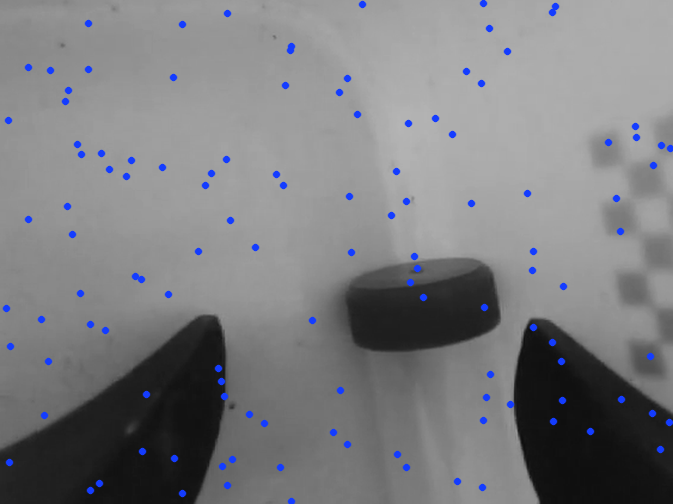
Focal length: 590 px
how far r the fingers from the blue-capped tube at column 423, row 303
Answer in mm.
16

